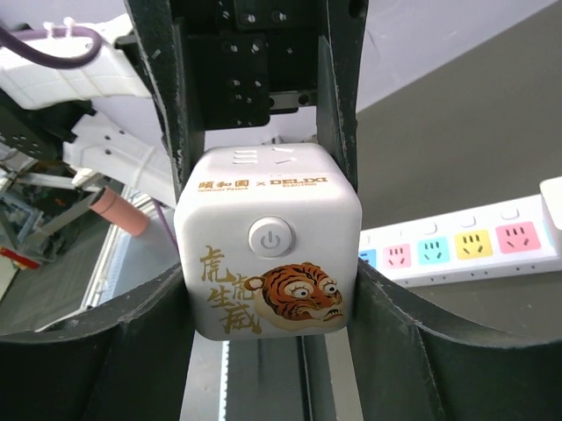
[request] how far away is point (104, 137) from the camera in this shot
I need it in cm.
[reply] 42.8 centimetres from the camera.
[request] How far back from the lens is point (275, 249) in cm?
[reply] Close to 10.4 centimetres.
[request] Estimate, in the real 3D scene, the distance from point (340, 75) to point (205, 282). I need it in cm.
[reply] Estimated: 9.6 centimetres.
[request] how far away is point (220, 143) from point (275, 249)
I need it in cm.
[reply] The distance is about 72.8 centimetres.
